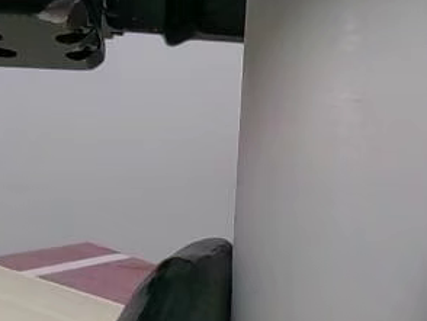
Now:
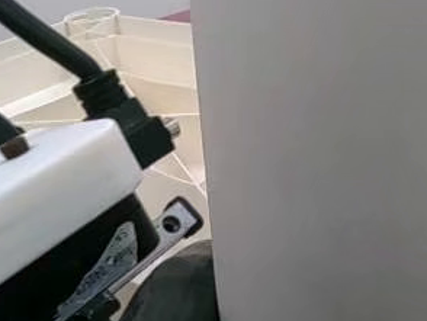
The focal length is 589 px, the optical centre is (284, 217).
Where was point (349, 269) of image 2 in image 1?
out of view
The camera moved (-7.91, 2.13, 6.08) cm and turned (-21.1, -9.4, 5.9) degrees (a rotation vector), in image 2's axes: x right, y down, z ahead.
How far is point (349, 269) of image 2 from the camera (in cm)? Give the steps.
In image 1: out of view, so can't triangulate
Depth ≈ 6.2 cm
